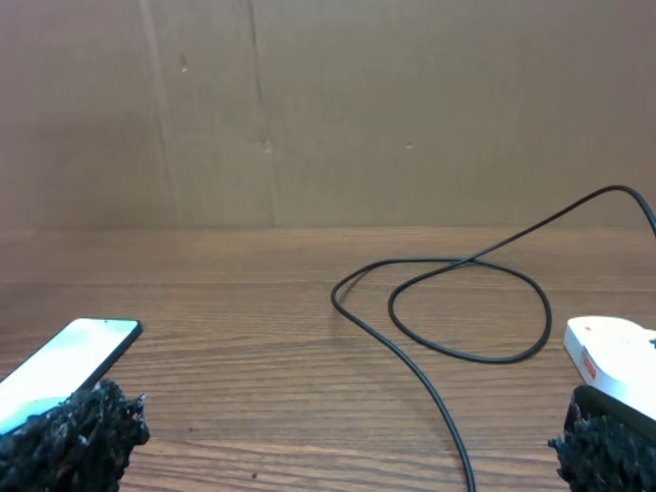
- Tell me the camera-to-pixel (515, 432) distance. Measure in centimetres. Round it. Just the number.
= 30
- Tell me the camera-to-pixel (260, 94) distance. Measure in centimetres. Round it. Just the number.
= 58
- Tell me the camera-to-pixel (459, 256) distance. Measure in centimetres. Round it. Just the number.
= 54
